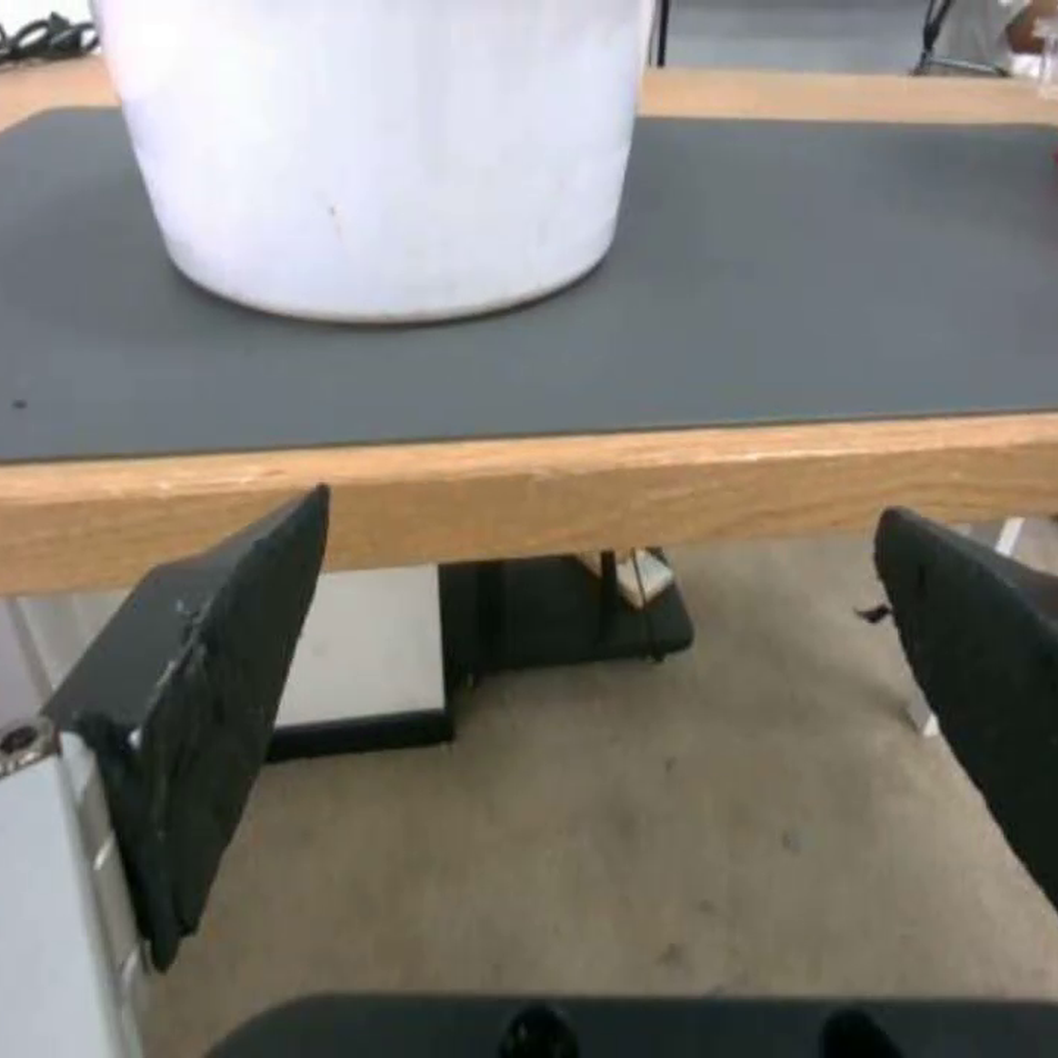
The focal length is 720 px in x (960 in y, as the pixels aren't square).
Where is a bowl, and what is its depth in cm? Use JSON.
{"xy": [376, 149], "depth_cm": 21.9}
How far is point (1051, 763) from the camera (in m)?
0.087
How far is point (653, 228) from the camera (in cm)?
35.0
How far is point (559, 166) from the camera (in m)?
0.250
